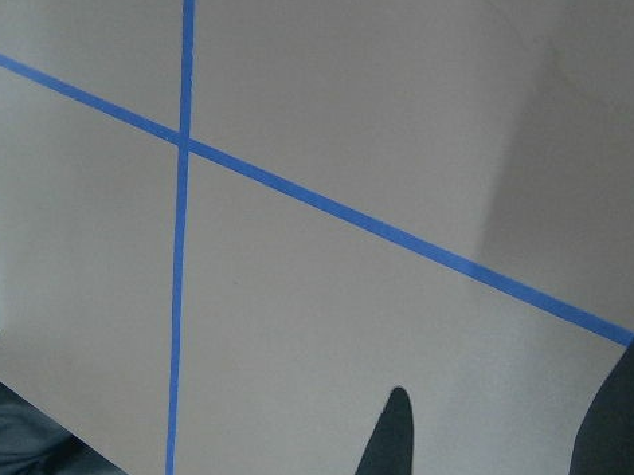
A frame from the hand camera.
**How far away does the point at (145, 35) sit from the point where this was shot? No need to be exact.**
~43 centimeters.

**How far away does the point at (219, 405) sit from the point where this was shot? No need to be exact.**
~54 centimeters.

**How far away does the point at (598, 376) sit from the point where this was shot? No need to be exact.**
~34 centimeters.

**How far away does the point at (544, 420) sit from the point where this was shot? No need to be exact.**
~37 centimeters.

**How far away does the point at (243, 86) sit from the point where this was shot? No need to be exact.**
~40 centimeters.

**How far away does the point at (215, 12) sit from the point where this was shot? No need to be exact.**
~39 centimeters.

